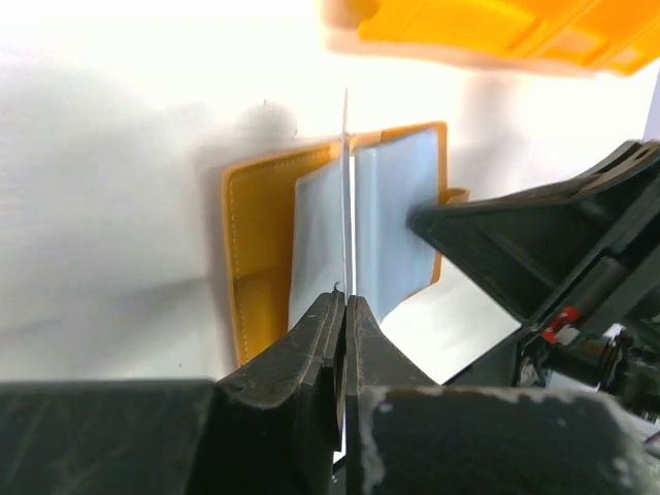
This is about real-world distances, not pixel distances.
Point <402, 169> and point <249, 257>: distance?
About 9.9 cm
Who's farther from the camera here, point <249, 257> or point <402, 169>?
Point <402, 169>
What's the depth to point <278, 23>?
About 16.8 cm
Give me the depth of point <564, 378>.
About 49.6 cm
